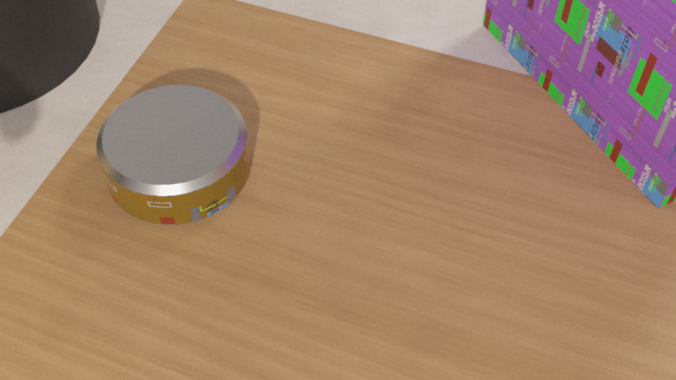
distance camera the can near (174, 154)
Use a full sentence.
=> The can near (174, 154) lies at roughly 18.6 in from the camera.
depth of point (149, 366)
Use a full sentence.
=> Along the camera's viewing axis, point (149, 366) is 17.0 in out.
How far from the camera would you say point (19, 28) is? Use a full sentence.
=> From where the picture was taken, point (19, 28) is about 19.9 in away.
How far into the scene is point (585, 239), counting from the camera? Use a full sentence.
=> Along the camera's viewing axis, point (585, 239) is 19.0 in out.
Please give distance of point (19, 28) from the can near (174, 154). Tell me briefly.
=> Straight-line distance, point (19, 28) to the can near (174, 154): 5.1 in.
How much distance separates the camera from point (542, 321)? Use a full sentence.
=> In camera coordinates, point (542, 321) has a depth of 17.7 in.
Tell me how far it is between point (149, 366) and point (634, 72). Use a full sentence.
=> Taking depth into account, point (149, 366) and point (634, 72) are 12.0 in apart.
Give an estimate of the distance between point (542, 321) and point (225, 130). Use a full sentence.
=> A straight line from point (542, 321) to point (225, 130) would be 8.0 in long.
